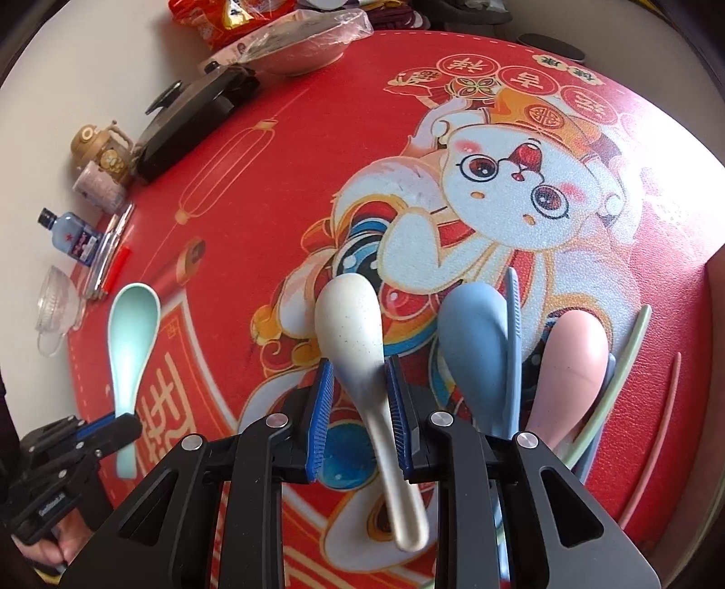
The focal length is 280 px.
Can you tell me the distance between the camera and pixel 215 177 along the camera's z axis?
255mm

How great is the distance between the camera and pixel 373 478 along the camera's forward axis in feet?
0.383

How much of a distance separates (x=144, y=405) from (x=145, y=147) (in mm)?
372

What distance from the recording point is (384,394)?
0.395 ft

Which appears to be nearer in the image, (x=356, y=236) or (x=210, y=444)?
(x=210, y=444)

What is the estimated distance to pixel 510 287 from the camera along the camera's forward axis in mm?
101

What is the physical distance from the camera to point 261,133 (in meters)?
0.259

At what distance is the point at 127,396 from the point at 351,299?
0.156m

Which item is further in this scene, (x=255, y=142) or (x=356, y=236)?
(x=255, y=142)

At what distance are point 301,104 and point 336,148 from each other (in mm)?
124

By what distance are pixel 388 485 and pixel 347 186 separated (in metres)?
0.182

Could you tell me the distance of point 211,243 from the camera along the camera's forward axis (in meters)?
0.213

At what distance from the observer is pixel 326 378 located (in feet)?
0.340

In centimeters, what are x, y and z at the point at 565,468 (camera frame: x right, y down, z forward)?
(5.6, 4.5, 5.0)

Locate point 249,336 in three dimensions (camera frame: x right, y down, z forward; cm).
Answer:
(-6.8, 2.2, 16.6)

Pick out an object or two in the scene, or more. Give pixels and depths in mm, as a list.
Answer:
- speckled cream soup spoon [358,335]: 125 mm
- red printed tablecloth [281,190]: 207 mm

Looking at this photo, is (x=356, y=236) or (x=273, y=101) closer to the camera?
(x=356, y=236)

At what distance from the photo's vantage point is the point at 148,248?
10.05 inches
